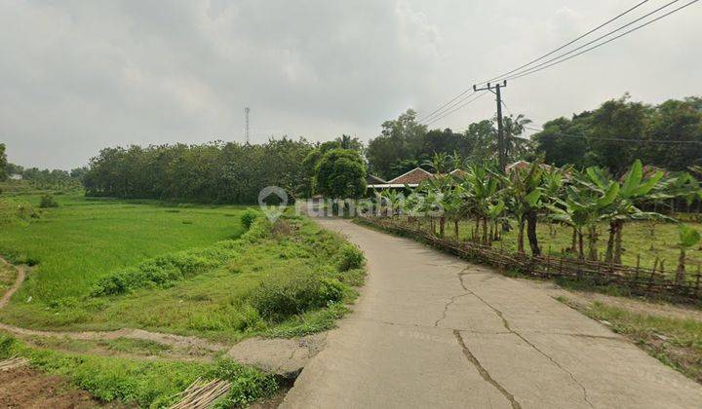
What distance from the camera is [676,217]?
21.6 m

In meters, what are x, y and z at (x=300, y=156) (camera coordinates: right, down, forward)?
(-6.89, -6.62, 46.84)

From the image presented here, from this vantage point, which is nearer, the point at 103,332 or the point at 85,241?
the point at 103,332

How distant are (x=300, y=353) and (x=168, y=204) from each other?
166ft

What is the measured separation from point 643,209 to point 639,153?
22.3ft

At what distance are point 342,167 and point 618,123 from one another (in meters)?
23.6

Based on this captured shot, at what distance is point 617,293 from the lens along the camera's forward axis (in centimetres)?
769

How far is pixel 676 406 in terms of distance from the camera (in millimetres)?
3801

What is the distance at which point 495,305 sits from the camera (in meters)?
7.24

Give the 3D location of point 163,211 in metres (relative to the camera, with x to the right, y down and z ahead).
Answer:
(-18.89, 0.74, 34.34)

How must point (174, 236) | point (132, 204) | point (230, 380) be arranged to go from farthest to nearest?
point (132, 204)
point (174, 236)
point (230, 380)

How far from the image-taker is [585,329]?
5.88 metres

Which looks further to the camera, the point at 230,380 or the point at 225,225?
the point at 225,225

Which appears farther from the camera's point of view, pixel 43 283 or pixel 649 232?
pixel 649 232

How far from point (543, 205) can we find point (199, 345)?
33.1 ft

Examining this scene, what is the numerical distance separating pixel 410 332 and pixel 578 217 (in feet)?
22.1

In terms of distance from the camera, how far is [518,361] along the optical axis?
4805 millimetres

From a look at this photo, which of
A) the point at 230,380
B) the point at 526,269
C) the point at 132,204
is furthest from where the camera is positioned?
the point at 132,204

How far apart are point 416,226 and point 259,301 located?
12.2m

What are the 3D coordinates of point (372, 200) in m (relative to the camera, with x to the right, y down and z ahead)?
(1.90, -0.38, 29.59)

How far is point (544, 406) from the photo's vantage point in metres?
3.82

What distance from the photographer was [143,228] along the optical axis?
21.2 m

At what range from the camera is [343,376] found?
450cm
